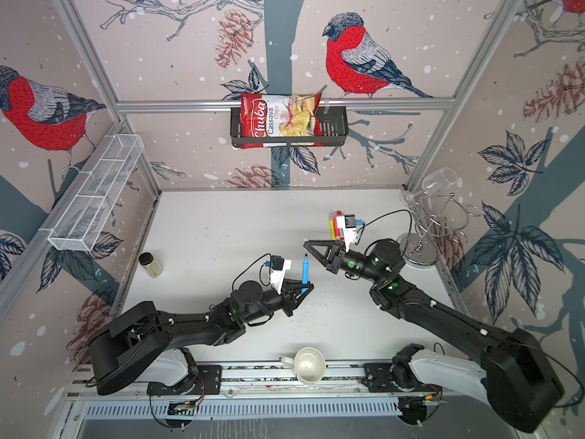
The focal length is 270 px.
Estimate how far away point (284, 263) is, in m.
0.681
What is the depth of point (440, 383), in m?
0.577
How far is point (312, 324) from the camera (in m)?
0.848
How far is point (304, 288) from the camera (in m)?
0.715
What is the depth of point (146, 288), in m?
0.938
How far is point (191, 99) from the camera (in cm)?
96.6
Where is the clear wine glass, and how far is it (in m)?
(443, 177), 0.817 m
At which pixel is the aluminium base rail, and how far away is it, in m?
(253, 390), 0.736 m
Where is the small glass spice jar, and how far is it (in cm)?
(153, 267), 91.8 cm
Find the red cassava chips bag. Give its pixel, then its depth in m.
(268, 120), 0.899 m
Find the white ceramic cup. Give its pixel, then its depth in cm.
(309, 363), 76.8 cm
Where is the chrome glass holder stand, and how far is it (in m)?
(441, 219), 1.032 m
